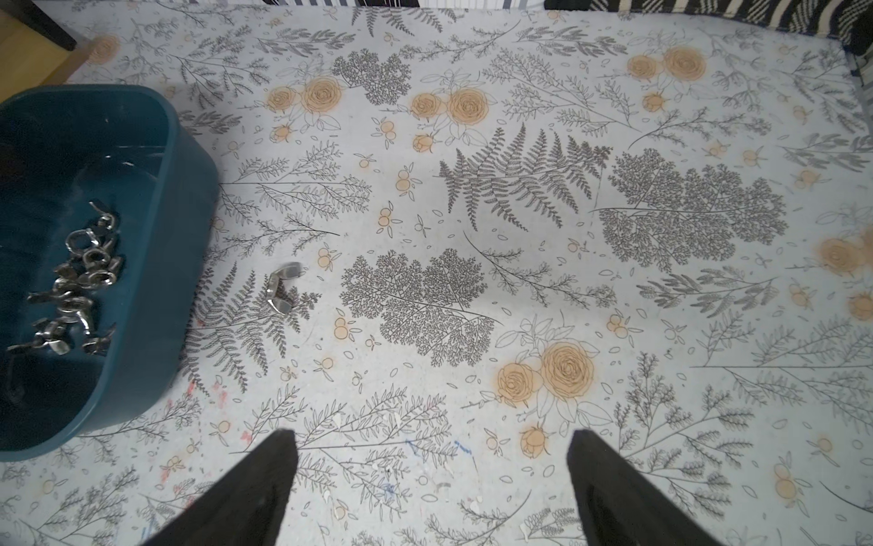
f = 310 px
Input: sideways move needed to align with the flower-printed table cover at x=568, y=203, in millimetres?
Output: right: 116
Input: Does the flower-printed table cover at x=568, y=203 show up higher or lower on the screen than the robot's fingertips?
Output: higher
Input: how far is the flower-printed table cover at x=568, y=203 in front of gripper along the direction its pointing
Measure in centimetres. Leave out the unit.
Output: 20.2
